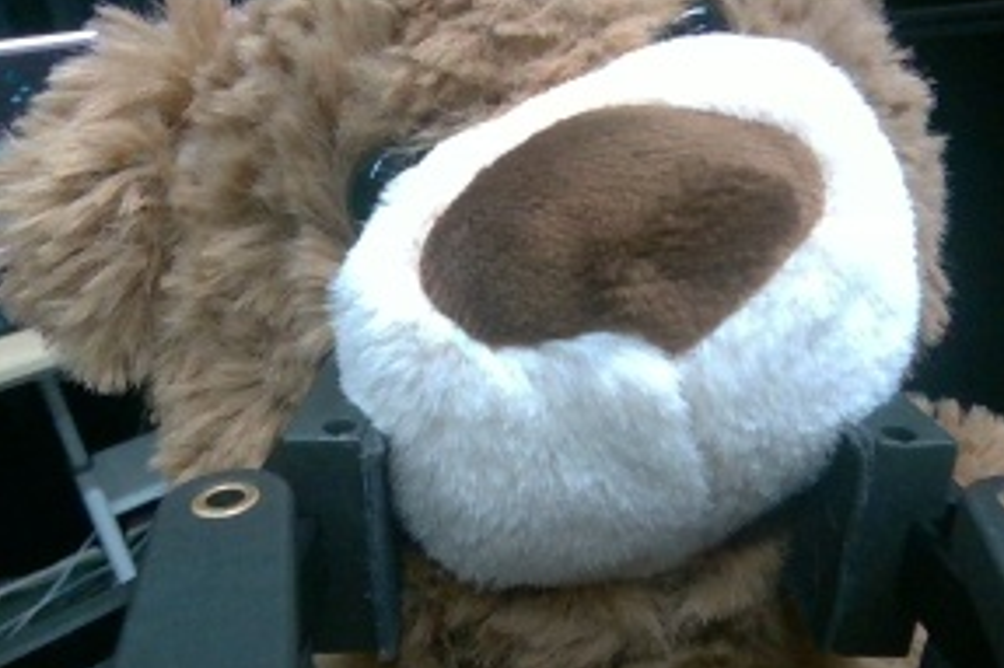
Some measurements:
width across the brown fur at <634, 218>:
0.025 m
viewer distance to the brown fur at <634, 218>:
0.079 m
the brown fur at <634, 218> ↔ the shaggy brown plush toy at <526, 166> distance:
0.014 m
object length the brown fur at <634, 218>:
0.039 m
